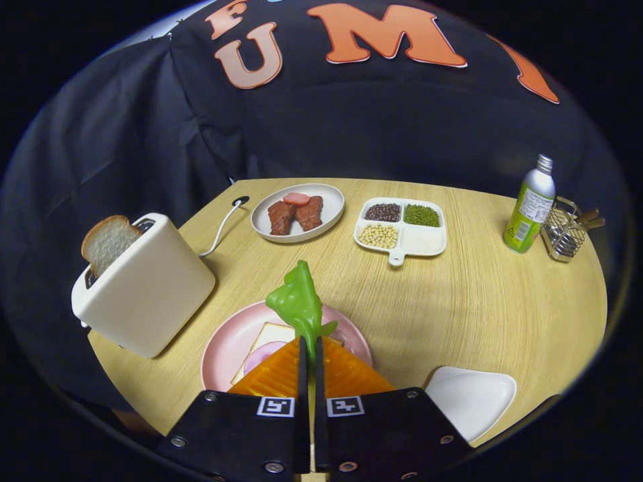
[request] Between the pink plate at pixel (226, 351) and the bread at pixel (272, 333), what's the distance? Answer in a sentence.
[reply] I'd say 73 millimeters.
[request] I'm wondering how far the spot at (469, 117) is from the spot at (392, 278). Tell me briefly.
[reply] About 497 millimeters.
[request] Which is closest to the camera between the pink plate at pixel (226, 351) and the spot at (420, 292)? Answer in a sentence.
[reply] The pink plate at pixel (226, 351) is closer.
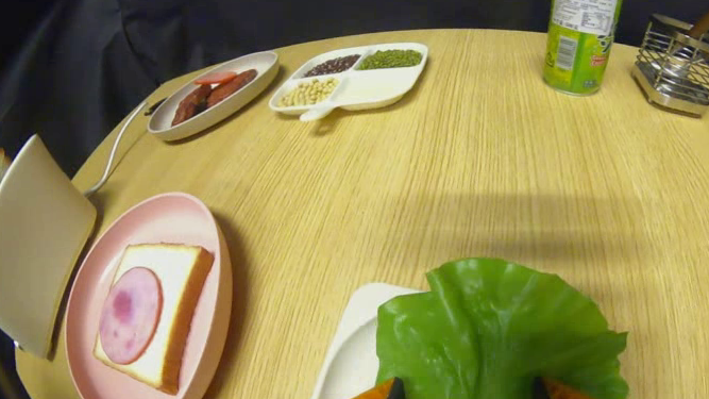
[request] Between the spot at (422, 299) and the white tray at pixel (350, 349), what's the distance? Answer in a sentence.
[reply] I'd say 50 millimeters.
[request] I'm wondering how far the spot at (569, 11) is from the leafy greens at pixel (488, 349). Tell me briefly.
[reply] About 288 millimeters.
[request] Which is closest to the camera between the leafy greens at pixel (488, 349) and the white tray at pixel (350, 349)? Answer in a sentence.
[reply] The leafy greens are closer.
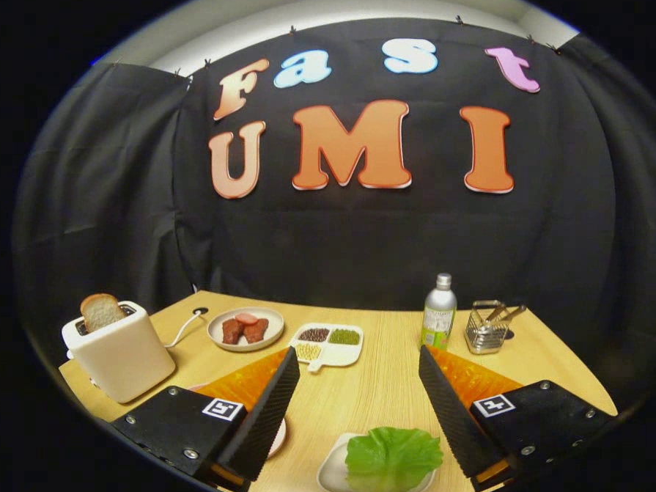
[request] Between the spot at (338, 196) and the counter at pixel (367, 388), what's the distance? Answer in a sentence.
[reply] I'd say 595 millimeters.
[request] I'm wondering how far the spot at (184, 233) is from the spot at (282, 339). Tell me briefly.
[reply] About 844 millimeters.
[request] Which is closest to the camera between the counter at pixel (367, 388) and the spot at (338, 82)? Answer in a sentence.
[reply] The counter at pixel (367, 388) is closer.
